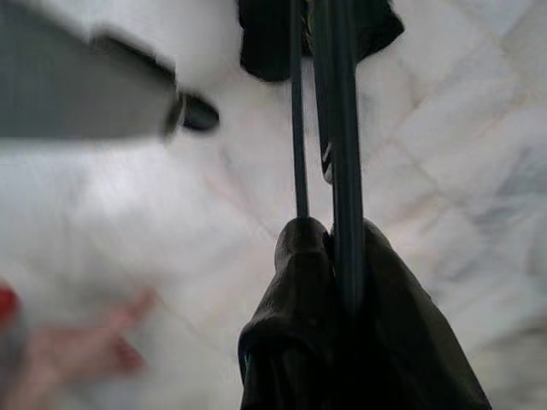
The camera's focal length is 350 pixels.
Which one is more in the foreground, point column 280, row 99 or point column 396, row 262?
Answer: point column 396, row 262
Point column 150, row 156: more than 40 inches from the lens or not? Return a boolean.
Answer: false
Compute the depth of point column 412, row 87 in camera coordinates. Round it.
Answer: approx. 27 inches
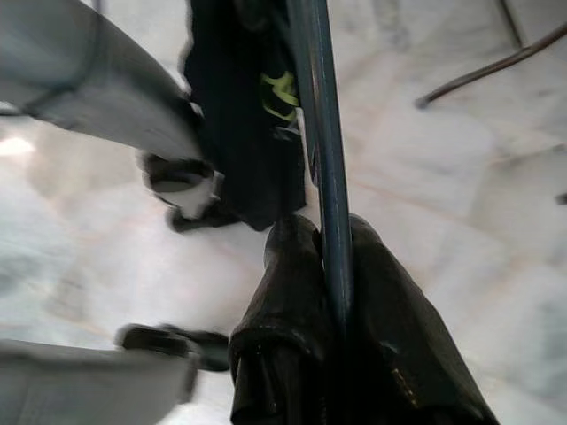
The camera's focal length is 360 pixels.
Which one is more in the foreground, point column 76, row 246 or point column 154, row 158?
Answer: point column 154, row 158
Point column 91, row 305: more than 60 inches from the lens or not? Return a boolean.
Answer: false
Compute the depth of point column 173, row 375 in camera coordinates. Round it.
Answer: approx. 14 inches
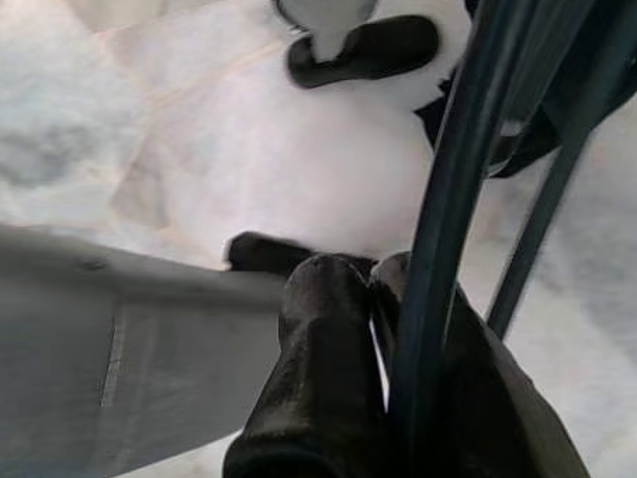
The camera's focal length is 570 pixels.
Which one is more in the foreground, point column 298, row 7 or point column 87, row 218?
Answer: point column 298, row 7
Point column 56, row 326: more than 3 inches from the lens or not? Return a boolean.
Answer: true
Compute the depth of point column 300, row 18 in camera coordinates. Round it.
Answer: approx. 17 inches
